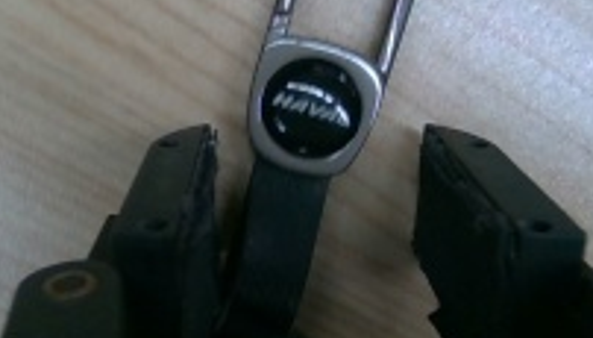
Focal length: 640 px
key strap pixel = (289, 216)
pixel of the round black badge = (309, 107)
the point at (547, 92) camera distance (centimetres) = 11.2
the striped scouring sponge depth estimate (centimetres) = not in this picture
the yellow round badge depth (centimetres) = no yellow round badge visible
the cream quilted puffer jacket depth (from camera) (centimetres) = not in this picture
